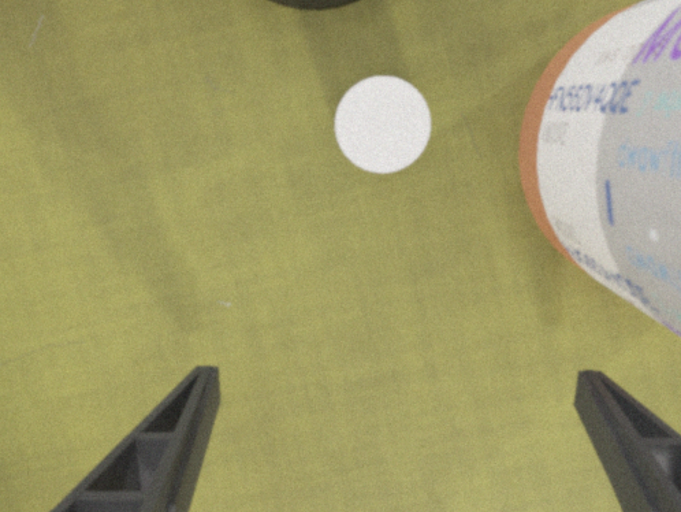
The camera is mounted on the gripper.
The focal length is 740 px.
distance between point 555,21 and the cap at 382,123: 4.4cm
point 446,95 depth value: 15.1cm
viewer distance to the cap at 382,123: 13.7cm
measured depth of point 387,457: 16.7cm
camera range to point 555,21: 14.8cm
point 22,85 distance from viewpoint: 15.1cm
